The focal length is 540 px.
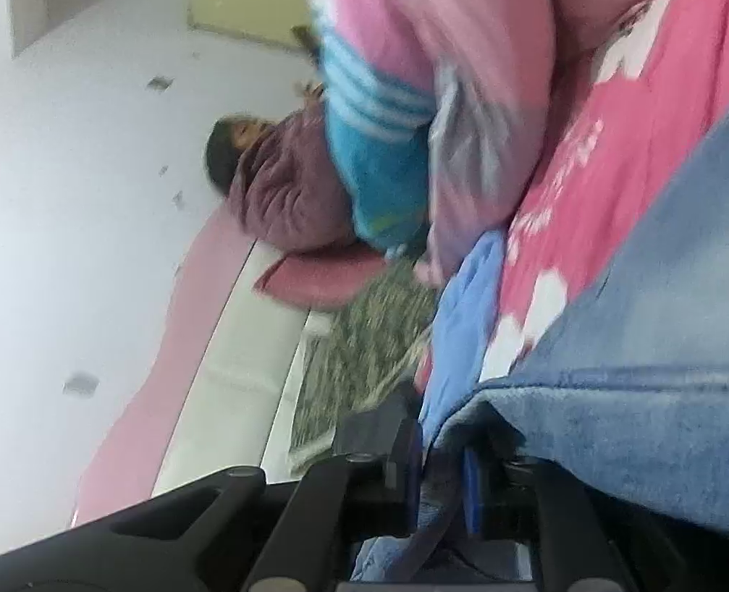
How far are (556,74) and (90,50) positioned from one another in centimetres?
211.3

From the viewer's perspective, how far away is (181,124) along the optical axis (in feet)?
5.658

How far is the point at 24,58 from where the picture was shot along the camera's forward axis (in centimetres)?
184.3

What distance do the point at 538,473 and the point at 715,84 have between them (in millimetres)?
292

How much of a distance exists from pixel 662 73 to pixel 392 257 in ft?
2.331

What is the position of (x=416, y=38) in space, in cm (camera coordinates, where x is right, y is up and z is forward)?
(5.1, 28.5, 55.2)

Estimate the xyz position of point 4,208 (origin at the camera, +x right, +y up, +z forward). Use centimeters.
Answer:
(-112.1, 27.4, 139.4)

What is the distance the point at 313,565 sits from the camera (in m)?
0.063

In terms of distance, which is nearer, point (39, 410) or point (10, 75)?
point (39, 410)

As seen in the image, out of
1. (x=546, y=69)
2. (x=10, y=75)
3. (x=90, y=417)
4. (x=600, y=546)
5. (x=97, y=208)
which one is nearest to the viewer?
(x=600, y=546)

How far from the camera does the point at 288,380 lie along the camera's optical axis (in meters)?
1.142

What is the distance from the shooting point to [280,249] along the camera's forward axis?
4.069ft

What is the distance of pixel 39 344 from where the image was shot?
118.6cm

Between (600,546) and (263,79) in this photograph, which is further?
(263,79)

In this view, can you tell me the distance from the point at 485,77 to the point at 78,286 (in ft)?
3.971

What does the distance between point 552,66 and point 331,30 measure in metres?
0.284

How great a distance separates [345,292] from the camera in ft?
3.781

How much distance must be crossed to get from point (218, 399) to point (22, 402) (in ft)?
1.678

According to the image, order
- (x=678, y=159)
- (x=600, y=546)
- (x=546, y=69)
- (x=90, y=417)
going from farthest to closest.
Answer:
1. (x=90, y=417)
2. (x=546, y=69)
3. (x=678, y=159)
4. (x=600, y=546)

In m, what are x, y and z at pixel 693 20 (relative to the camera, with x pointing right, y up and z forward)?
(0.219, 0.195, 0.289)

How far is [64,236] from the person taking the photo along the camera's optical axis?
4.537ft

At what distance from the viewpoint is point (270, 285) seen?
124.5 centimetres

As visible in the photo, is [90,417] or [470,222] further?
[90,417]
